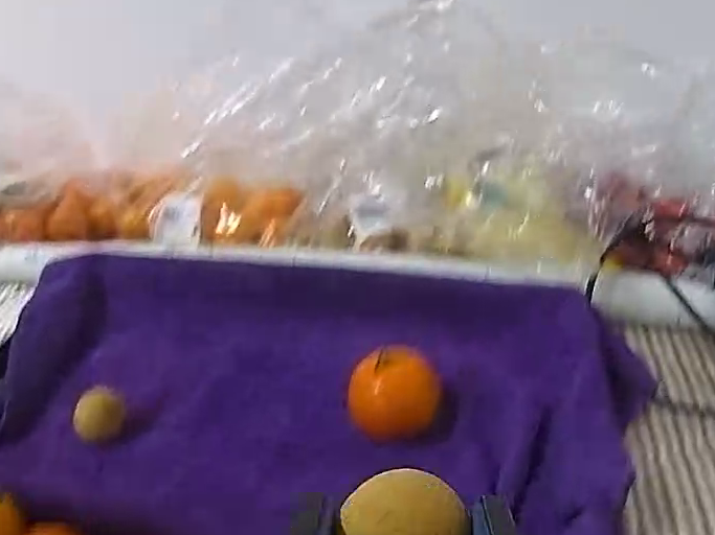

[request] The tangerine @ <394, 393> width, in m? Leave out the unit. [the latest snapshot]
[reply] 0.045
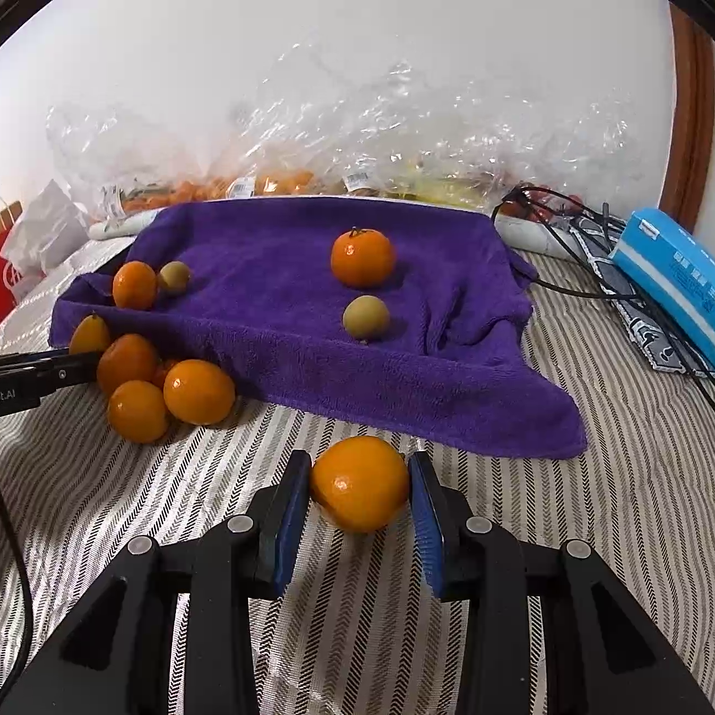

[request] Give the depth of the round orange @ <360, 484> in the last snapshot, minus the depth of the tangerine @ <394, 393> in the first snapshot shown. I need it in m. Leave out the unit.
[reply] -0.194
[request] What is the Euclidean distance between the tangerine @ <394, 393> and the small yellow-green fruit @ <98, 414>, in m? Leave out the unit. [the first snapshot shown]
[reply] 0.149
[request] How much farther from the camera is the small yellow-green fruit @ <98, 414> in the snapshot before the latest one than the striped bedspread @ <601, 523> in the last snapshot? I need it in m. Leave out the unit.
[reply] 0.184
